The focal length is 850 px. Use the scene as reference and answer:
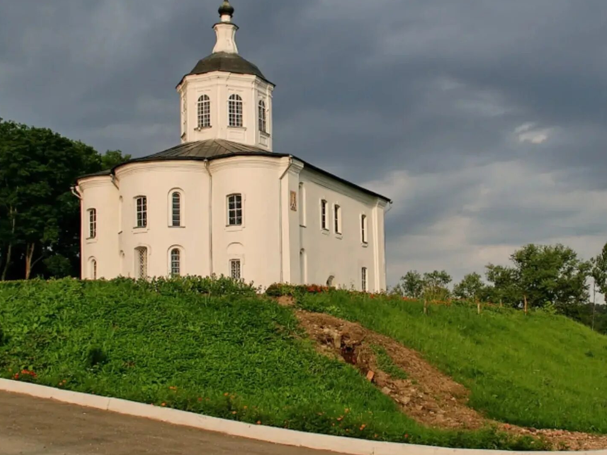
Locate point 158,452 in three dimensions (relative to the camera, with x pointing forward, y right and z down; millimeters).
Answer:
(10474, -1784, 2775)

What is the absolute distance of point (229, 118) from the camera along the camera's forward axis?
33718 millimetres

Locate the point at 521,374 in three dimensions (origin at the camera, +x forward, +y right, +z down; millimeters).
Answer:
(19892, 5094, 3450)

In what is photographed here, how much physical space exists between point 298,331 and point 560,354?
9.91 m

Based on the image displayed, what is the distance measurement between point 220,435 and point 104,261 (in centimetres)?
2172

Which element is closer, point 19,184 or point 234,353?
point 234,353

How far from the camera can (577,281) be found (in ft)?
208

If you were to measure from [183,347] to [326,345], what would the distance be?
312cm

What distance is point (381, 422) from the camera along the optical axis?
12.9 m

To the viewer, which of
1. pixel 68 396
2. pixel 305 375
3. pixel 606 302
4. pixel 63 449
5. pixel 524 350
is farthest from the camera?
pixel 606 302

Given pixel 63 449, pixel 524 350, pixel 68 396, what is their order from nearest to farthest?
1. pixel 63 449
2. pixel 68 396
3. pixel 524 350

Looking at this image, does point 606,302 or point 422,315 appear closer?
point 422,315

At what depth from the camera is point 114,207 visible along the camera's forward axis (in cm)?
3309

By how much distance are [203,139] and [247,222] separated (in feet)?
18.8

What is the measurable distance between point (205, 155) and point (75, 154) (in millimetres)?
15325

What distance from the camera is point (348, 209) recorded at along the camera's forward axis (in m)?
36.9

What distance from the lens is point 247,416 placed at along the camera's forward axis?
12.5 m

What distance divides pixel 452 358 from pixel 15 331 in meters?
9.41

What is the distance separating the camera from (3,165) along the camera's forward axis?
136 ft

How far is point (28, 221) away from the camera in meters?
41.4

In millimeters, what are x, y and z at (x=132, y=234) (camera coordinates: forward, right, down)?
(30077, -6074, 248)

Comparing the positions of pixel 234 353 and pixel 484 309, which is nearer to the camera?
pixel 234 353

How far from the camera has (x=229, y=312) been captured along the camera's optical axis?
1880 centimetres
